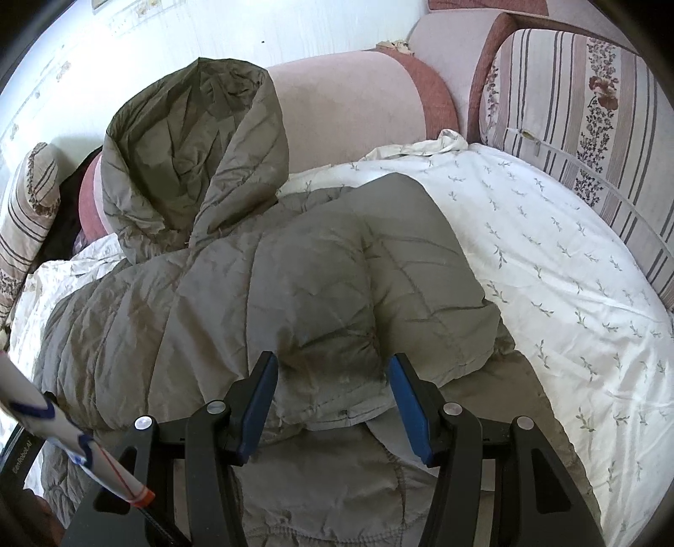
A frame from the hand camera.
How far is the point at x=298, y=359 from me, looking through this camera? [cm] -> about 12.7 cm
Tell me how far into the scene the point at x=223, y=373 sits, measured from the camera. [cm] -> about 13.1 cm
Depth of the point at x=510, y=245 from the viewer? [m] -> about 0.225 m
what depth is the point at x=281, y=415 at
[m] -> about 0.122 m
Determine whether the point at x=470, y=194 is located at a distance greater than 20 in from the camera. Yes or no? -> no
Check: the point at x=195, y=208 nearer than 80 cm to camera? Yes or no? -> yes
